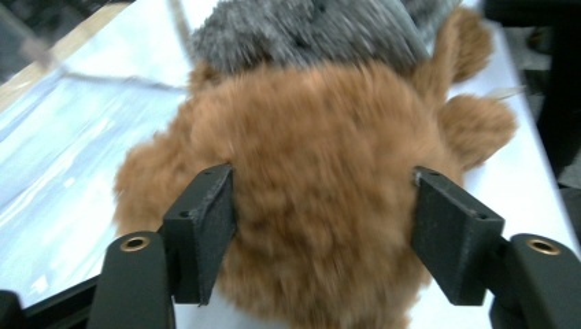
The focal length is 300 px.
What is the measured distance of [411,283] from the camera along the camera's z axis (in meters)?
0.097

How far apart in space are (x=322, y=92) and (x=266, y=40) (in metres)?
0.051

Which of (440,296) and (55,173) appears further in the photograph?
(55,173)

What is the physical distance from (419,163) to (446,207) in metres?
0.025

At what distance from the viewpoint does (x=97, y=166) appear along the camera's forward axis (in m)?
0.254

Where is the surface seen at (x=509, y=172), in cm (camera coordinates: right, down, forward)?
(15.7, 0.5, 21.2)

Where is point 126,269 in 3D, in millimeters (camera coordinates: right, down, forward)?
(-31, 20, 55)

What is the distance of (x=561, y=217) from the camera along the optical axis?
7.44 inches

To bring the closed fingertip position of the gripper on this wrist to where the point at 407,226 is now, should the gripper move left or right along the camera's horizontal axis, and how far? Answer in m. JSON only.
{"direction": "right", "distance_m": 0.027}

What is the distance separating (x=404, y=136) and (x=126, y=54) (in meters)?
0.368

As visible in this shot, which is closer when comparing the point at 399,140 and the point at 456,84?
the point at 399,140

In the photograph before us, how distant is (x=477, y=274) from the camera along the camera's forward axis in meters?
0.071

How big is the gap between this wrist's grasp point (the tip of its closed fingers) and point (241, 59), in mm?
69

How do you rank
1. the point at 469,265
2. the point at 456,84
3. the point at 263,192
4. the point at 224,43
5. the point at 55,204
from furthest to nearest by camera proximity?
1. the point at 456,84
2. the point at 55,204
3. the point at 224,43
4. the point at 263,192
5. the point at 469,265

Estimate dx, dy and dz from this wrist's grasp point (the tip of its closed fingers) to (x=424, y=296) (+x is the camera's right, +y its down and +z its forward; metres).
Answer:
(0.067, 0.068, 0.055)

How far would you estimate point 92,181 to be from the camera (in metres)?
0.244

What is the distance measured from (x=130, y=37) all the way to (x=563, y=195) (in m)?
0.547

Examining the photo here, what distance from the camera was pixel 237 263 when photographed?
97 millimetres

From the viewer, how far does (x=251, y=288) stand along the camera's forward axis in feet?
0.317

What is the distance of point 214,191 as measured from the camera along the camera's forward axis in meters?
0.078

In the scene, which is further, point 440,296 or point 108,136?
point 108,136

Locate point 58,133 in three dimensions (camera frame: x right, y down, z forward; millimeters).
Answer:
(-223, -30, 283)

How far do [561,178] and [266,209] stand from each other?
54.4 centimetres

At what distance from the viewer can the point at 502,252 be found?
68mm

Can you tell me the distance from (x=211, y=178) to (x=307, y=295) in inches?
1.83

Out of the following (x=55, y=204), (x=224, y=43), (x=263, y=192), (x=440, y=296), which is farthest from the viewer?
(x=55, y=204)

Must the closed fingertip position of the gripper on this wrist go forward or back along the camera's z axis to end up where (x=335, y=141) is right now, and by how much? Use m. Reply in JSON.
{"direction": "back", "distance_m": 0.020}
